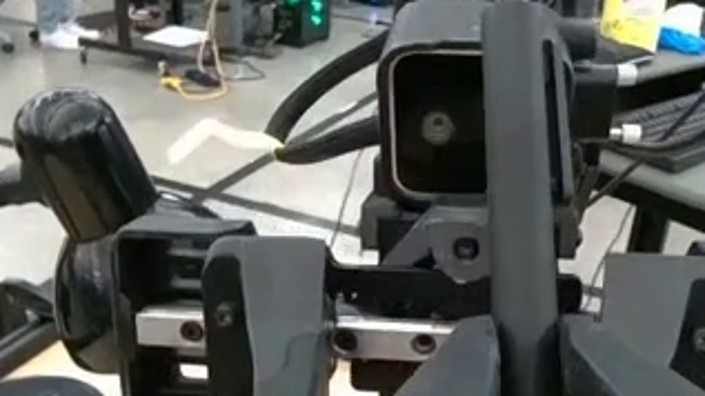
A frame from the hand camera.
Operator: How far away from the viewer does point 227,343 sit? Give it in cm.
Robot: 17.9 cm
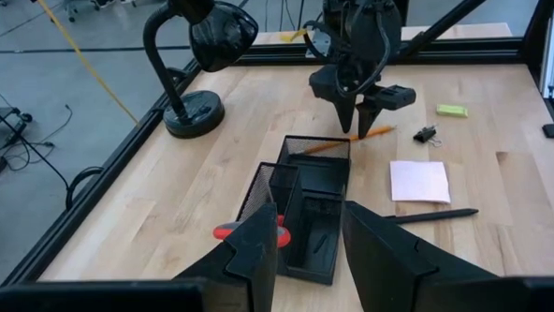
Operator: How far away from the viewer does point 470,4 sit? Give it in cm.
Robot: 54.0 cm
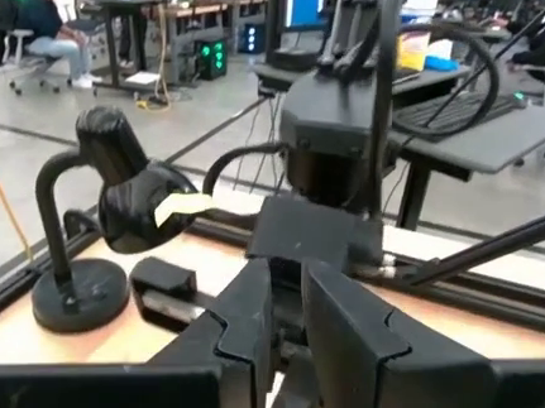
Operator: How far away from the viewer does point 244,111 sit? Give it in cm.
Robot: 404.1 cm
